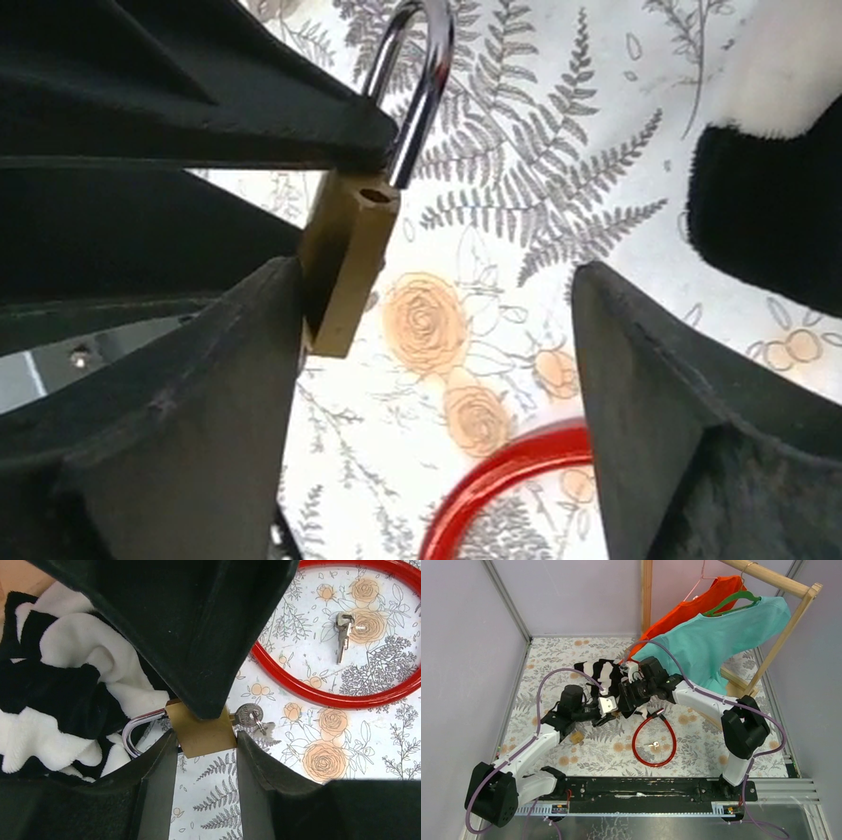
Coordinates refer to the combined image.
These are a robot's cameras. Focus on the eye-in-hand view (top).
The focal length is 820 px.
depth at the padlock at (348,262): 0.144 meters
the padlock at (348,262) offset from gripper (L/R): left: 0.016 meters
